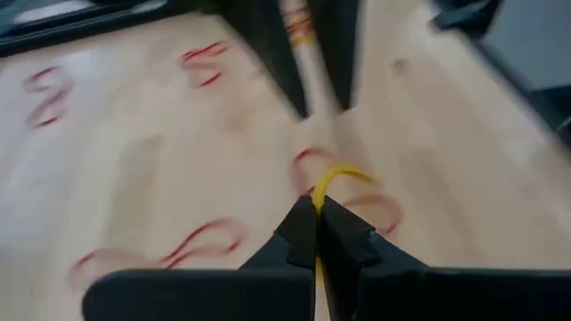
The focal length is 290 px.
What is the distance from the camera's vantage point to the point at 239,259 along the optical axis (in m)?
0.23

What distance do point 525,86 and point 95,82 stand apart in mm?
543

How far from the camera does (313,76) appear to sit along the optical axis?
0.35 m

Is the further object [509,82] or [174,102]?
[174,102]

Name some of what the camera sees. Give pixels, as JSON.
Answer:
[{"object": "yellow rubber band", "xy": [320, 189]}]

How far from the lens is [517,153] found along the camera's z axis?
250 mm

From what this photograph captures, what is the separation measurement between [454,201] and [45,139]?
1.535ft

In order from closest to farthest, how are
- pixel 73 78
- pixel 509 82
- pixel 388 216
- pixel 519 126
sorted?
pixel 388 216
pixel 519 126
pixel 509 82
pixel 73 78

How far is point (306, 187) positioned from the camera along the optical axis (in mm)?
264

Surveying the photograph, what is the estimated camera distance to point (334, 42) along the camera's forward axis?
5.07 inches

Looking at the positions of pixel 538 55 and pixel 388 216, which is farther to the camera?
pixel 538 55

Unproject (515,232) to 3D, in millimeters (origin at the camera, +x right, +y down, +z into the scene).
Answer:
(169, 51, 213)

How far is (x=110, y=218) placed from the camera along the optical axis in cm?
27.8

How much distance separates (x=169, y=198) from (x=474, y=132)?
29.7 cm

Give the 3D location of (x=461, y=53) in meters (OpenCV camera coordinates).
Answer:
(0.202, -0.128, 0.334)

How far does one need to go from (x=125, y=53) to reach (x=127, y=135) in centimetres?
19.5

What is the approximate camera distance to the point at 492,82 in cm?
30.1

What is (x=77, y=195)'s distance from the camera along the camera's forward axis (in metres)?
0.30
